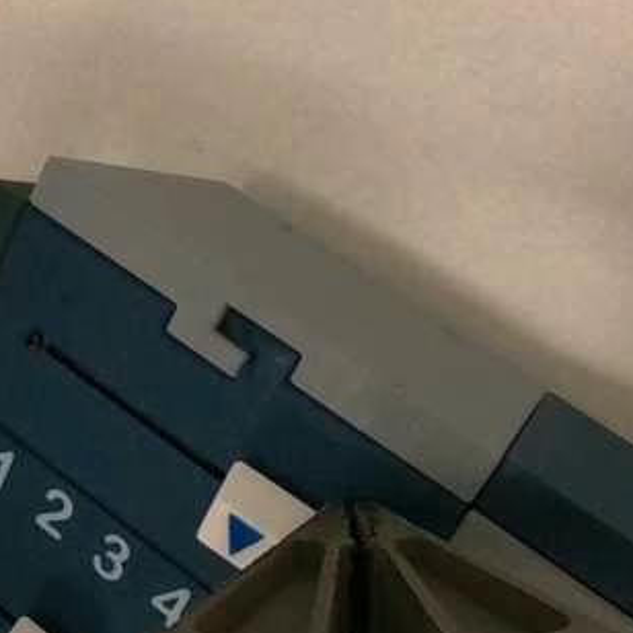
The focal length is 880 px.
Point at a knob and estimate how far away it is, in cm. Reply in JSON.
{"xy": [257, 514], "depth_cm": 14.8}
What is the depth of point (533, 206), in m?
0.21
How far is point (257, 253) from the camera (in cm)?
17.8
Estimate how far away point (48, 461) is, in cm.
17.1
